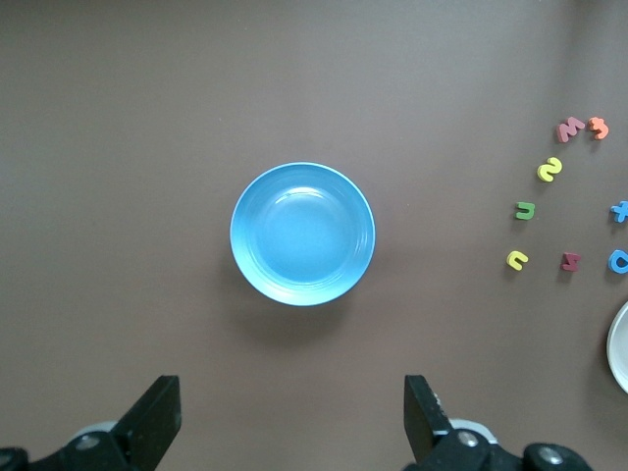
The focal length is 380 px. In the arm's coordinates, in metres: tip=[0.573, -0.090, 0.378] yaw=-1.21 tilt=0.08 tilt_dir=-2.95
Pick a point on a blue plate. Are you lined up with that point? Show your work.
Blue plate: at (302, 235)
Where the gripper would land: (313, 239)
Error right in the picture ≈ -0.016 m
Error up in the picture ≈ 0.007 m
Picture right, in the arm's axes = (cos(yaw), sin(yaw)) = (cos(-1.21), sin(-1.21)) = (0.353, -0.936)
Picture up, in the arm's axes = (-sin(yaw), cos(yaw)) = (0.936, 0.353)
Move = error right · picture right + error up · picture up = -0.016 · (0.353, -0.936) + 0.007 · (0.936, 0.353) = (0.001, 0.017) m
New position = tip + move = (0.573, -0.090) + (0.001, 0.017) = (0.574, -0.073) m
Distance to move = √(0.001² + 0.017²) = 0.017 m
Lined up (within 0.02 m)? 0.017 < 0.02, so yes
